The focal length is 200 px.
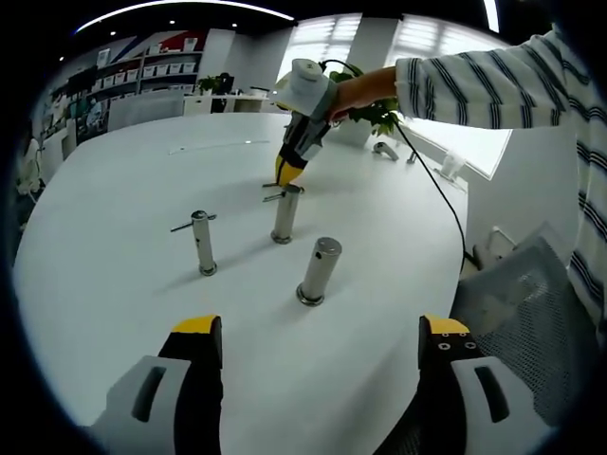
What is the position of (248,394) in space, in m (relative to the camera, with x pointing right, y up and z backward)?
(-0.047, -0.112, -0.099)

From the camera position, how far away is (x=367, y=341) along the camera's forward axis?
0.16 metres

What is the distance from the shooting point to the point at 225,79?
231.8cm

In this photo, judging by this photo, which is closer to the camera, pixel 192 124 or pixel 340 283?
pixel 340 283

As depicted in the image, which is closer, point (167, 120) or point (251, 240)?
point (251, 240)

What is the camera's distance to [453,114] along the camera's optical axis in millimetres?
182

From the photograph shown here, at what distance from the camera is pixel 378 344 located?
155 mm

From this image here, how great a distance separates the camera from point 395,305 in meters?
0.20

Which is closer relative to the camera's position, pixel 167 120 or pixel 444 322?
pixel 444 322

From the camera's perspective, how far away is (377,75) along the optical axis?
0.668 ft

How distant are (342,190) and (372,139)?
957 mm

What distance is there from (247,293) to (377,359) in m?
0.13

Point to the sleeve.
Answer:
[493, 85]

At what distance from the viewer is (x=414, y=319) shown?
18.5cm

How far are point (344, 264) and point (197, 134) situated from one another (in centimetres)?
58.5

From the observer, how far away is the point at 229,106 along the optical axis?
126.33 inches

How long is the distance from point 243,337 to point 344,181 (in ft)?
1.21

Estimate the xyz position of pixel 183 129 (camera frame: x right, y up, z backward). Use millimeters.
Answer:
(-461, 355, -512)
